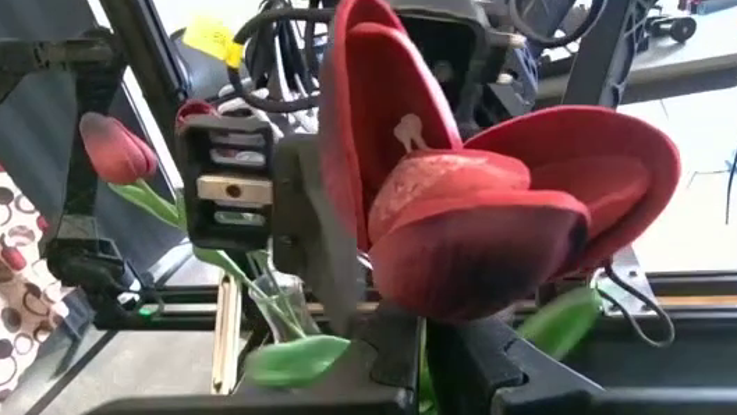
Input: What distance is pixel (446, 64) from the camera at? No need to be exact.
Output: 18 centimetres from the camera.
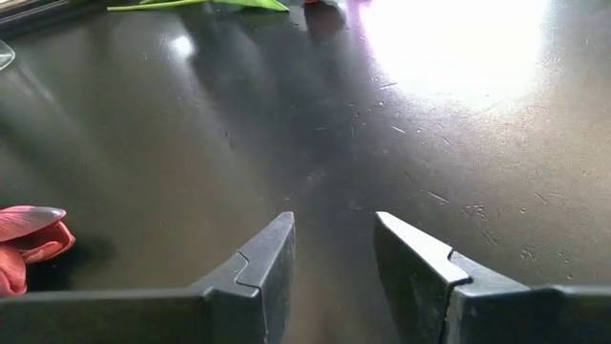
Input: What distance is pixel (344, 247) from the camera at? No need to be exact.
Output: 17 centimetres from the camera.
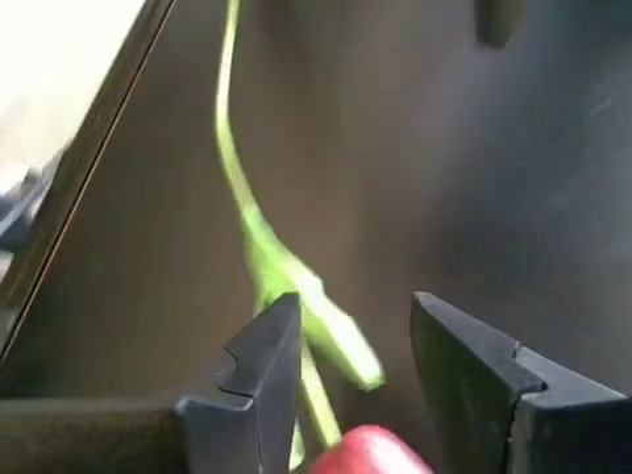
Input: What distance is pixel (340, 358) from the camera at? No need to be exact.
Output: 20 centimetres from the camera.
